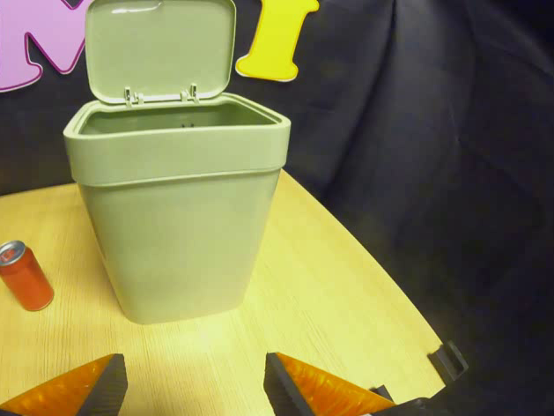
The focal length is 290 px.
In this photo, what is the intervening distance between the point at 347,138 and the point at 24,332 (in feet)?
3.04

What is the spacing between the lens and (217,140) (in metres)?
0.21

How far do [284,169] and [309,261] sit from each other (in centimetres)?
41.0

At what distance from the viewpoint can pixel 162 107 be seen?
0.33 m

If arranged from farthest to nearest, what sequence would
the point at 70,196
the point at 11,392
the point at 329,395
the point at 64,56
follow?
the point at 70,196, the point at 64,56, the point at 11,392, the point at 329,395

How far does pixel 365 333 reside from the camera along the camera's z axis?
0.39m

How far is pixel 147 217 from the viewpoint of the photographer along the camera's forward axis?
227 millimetres

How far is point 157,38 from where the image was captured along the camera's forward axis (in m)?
0.28

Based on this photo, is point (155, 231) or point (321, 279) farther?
point (321, 279)

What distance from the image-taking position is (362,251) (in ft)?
1.84

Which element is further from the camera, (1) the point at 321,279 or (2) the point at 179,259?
(1) the point at 321,279

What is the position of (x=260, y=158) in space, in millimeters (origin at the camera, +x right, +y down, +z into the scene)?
(-13, -49, 245)

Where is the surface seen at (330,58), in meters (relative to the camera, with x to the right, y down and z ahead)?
(0.165, -0.421, 0.615)

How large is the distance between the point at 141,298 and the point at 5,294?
0.28m

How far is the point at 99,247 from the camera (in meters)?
0.24

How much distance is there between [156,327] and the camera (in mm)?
324

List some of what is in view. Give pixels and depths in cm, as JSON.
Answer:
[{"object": "bin", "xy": [176, 216], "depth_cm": 24.1}, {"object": "can", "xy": [22, 275], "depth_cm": 24.8}]

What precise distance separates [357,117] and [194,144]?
0.71 m
